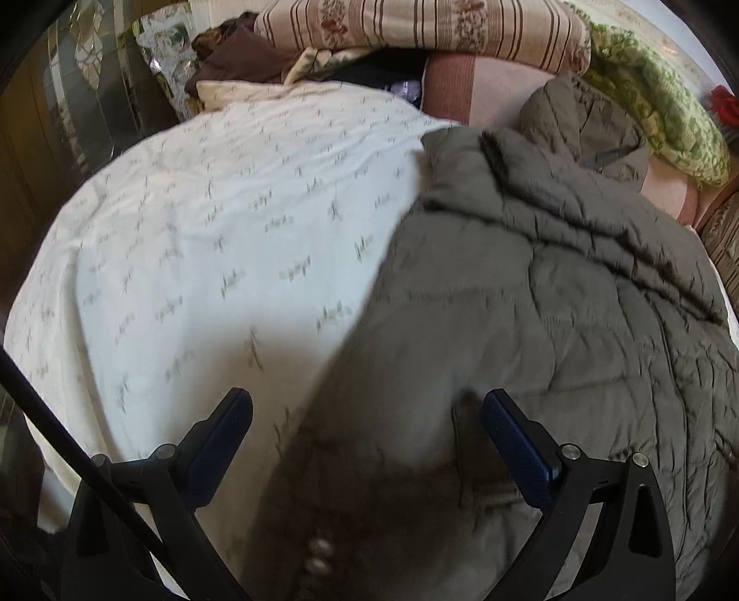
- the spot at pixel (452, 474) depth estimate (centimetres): 10.4
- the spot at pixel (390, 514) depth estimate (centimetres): 9.2
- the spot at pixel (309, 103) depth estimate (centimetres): 44.0
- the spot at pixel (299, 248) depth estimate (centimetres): 21.1
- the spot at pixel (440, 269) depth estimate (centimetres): 16.9
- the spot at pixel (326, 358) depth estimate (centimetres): 15.9
